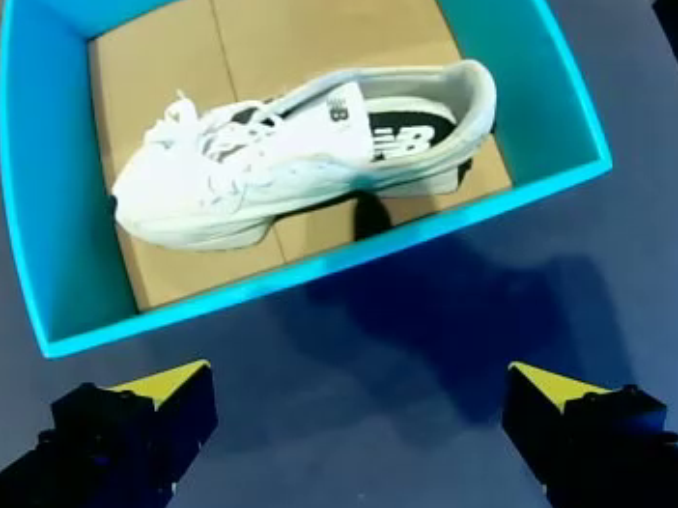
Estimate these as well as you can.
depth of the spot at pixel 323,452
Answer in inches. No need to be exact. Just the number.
14
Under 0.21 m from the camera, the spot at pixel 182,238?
no
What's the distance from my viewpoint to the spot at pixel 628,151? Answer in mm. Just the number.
344
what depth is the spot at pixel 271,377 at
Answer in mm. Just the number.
343
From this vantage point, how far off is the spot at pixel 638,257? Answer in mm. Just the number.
346
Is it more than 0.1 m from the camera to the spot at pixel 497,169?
yes
